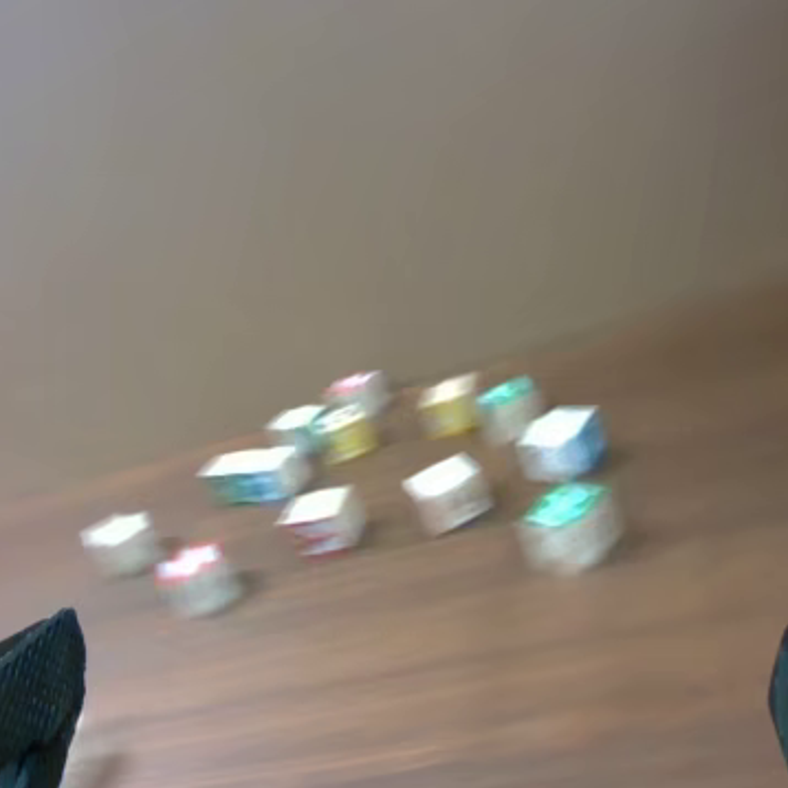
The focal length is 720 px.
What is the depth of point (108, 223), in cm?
59.6
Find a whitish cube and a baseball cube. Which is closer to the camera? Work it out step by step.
Whitish cube: pixel (571, 527), depth ≈ 35.8 cm
Baseball cube: pixel (447, 491), depth ≈ 42.5 cm
Comparison: 35.8 < 42.5
Closer to the camera: whitish cube
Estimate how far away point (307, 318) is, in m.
0.627
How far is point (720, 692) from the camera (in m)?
0.281
